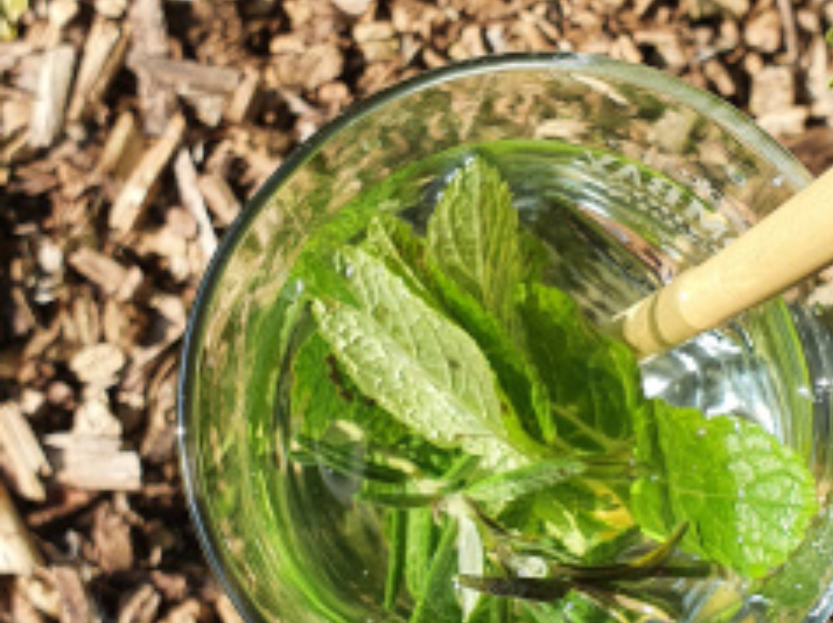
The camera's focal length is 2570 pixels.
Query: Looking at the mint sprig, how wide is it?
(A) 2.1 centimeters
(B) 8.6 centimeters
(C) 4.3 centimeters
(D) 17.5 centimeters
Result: C
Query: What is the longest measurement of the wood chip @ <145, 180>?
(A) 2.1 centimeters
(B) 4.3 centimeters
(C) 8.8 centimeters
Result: A
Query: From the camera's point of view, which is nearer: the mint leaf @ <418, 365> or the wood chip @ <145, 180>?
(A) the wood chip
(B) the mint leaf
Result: B
